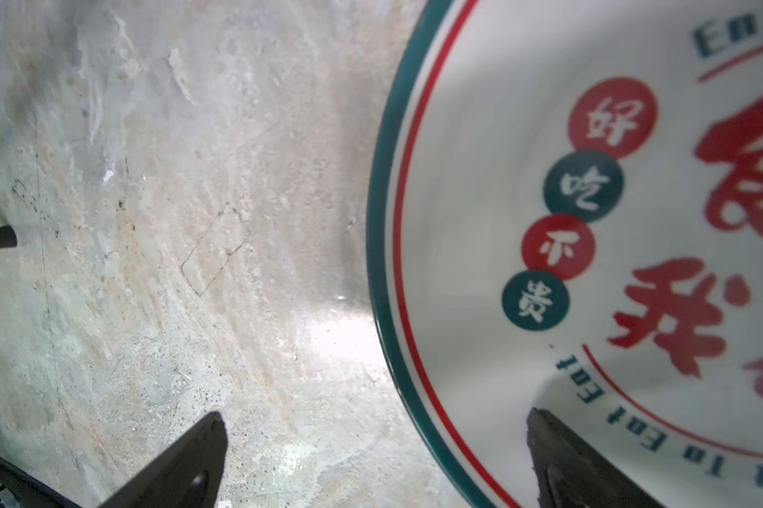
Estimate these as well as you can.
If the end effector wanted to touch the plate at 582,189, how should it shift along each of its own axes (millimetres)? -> 60 mm right, 64 mm up and 23 mm forward
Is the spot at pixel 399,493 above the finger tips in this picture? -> No
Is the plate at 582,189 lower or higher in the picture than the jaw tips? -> Higher
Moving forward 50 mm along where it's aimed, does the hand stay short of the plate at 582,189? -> No
